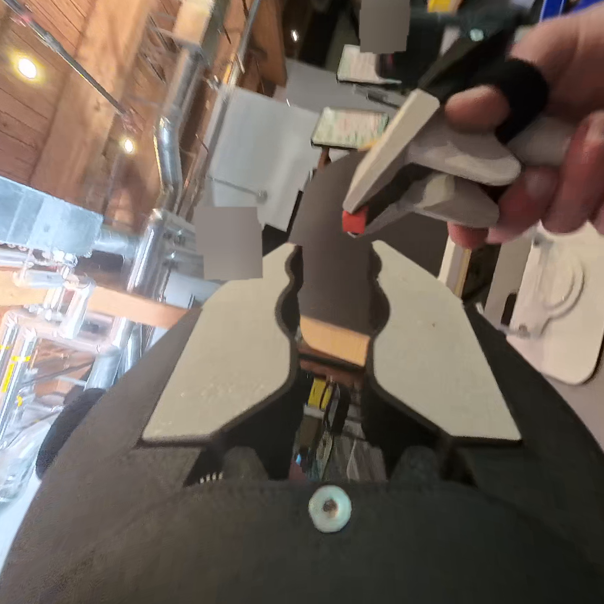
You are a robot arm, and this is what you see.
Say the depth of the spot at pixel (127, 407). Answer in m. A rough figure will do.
0.07 m
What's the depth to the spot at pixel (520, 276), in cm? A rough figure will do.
51 cm
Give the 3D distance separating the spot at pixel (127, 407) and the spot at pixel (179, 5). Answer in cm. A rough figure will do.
500 cm
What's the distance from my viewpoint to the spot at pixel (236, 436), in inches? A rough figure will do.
3 in
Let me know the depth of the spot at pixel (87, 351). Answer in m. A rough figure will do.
3.07 m
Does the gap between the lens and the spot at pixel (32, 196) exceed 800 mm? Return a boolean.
true
